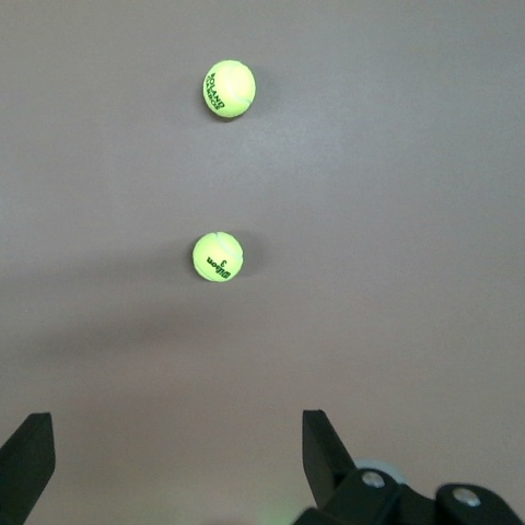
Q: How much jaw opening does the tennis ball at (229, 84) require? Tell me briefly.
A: Looks like 6.5 centimetres.
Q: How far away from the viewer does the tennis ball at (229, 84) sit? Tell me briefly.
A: I'd estimate 52.0 centimetres.
